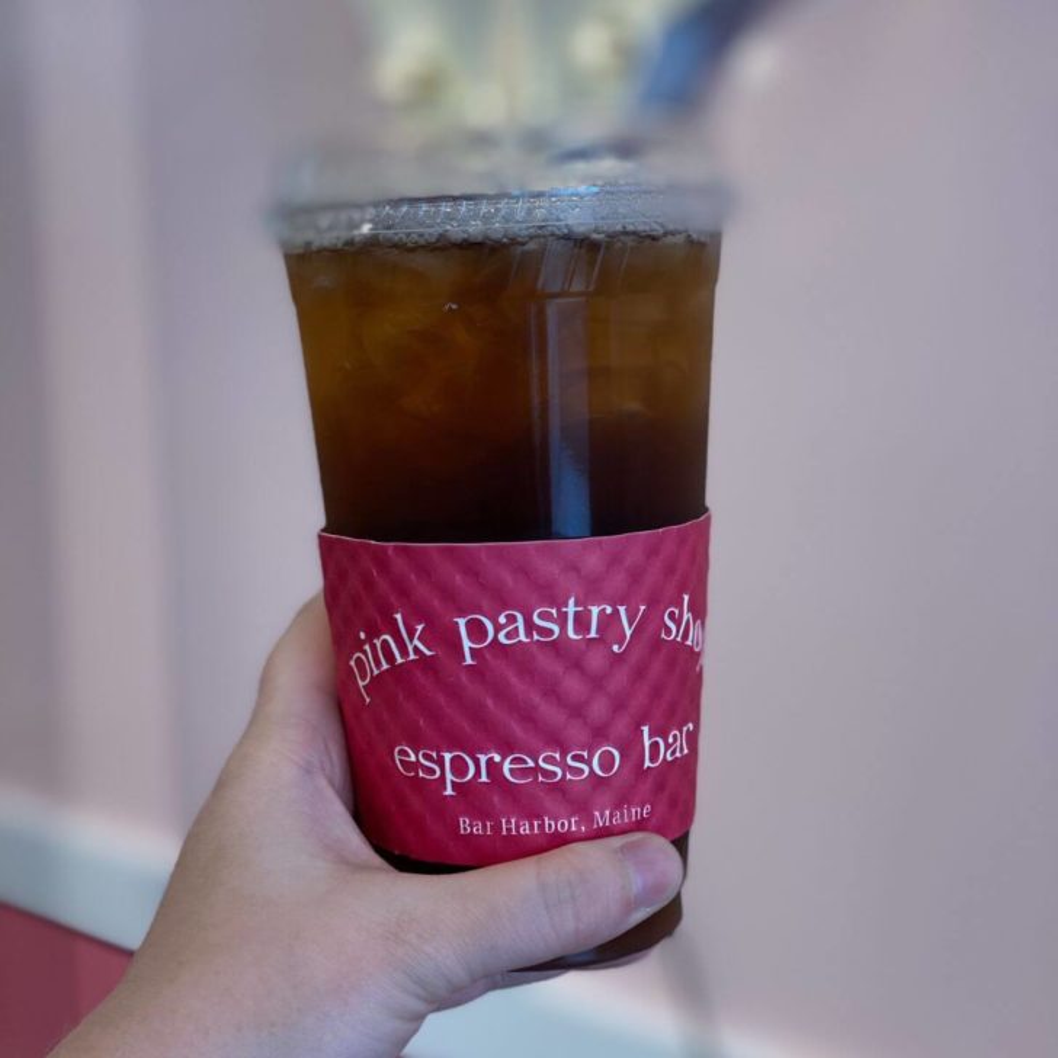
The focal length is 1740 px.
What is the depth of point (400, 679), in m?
0.401
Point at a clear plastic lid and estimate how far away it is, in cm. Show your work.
Position in the image: (486, 212)
Endpoints: (272, 212), (725, 204)
Apparent span = sqrt((725 - 272)^2 + (212 - 204)^2) = 453 px
True span ≈ 10.1 cm
Depth = focal length * true span / apparent span = 1740 * 10.1 / 453 = 38.8 cm
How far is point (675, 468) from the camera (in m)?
0.411
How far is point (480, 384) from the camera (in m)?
0.389
